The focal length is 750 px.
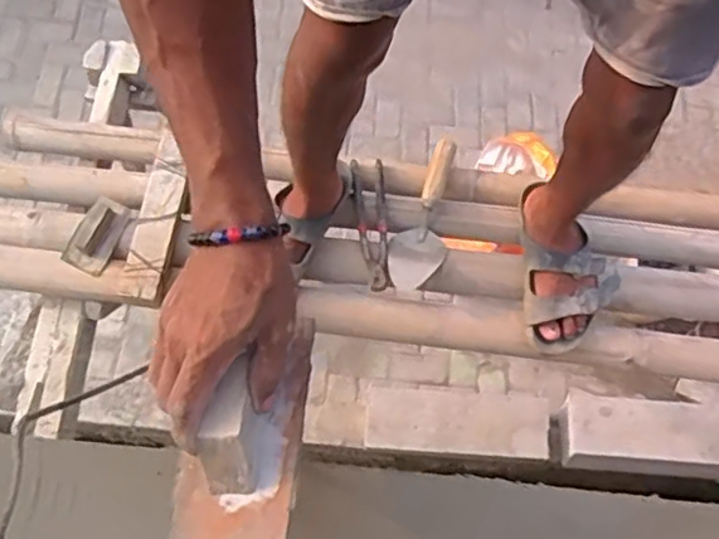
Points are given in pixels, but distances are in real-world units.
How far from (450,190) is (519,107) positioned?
1.800 m

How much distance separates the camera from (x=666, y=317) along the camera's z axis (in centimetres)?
111.5

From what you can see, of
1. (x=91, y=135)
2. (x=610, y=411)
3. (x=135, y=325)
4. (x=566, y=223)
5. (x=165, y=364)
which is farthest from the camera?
(x=135, y=325)

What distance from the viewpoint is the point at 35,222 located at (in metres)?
1.129

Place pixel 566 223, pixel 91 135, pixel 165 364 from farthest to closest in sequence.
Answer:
1. pixel 91 135
2. pixel 566 223
3. pixel 165 364

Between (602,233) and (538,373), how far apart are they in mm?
1422

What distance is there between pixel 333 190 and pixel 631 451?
1574mm

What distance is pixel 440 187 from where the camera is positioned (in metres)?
1.139

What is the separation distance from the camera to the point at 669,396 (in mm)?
2415

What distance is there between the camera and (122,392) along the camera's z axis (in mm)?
2467

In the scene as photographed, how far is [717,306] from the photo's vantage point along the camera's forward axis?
1.125 meters

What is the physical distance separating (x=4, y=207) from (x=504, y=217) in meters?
0.755

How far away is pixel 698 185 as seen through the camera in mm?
2717

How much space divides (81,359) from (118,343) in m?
1.451

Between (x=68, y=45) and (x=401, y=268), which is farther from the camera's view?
(x=68, y=45)

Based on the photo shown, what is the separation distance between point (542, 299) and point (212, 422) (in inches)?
27.53

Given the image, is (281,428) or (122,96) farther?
(122,96)

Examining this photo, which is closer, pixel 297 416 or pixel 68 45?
pixel 297 416

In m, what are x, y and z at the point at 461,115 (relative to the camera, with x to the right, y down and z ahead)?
(0.387, -0.586, 2.866)

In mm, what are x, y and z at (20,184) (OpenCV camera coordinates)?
(-528, -132, 1175)

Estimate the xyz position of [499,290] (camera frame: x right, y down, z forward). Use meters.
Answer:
(0.207, 0.031, 1.119)

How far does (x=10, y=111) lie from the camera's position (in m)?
2.599

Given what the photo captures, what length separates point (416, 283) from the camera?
1092 millimetres
